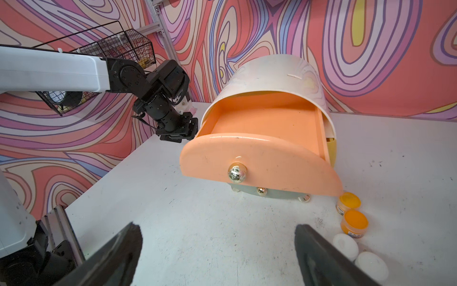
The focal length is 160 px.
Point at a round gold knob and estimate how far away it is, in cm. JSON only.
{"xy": [237, 169], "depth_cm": 18.9}
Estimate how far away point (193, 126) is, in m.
0.468
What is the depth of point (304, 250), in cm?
9.3
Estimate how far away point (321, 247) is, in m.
0.076
